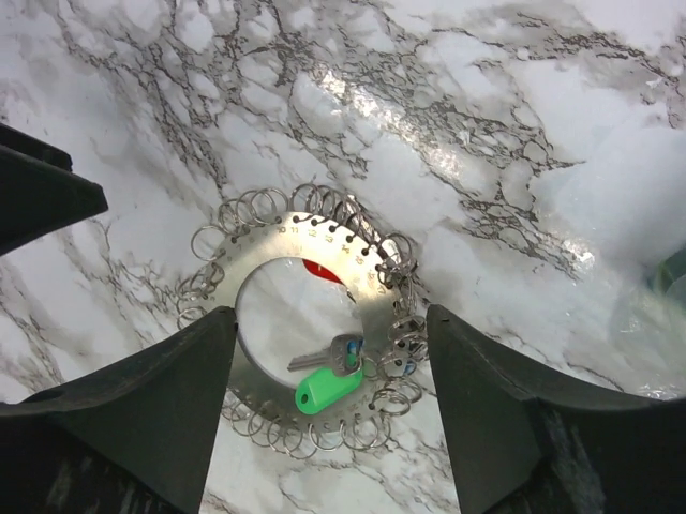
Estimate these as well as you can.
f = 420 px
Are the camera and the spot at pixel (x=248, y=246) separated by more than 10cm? Yes
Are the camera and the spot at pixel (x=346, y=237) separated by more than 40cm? No
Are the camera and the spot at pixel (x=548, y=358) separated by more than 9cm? Yes
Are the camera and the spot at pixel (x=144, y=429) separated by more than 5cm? Yes
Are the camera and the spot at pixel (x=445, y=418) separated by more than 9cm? Yes
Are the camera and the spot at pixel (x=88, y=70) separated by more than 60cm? No
